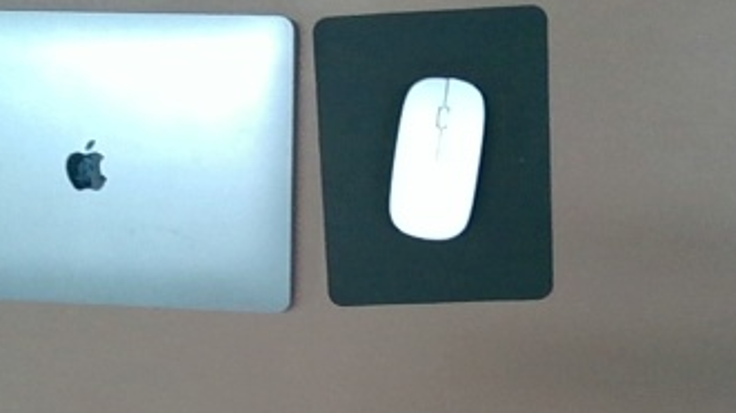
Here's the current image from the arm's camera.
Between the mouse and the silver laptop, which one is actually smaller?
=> the mouse
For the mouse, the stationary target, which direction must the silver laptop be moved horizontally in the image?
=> right
